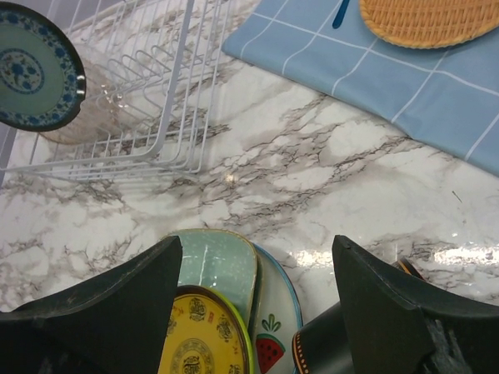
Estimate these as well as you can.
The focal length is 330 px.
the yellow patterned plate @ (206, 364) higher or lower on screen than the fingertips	lower
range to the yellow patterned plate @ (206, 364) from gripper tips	20cm
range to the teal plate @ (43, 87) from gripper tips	44cm
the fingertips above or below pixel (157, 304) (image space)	above
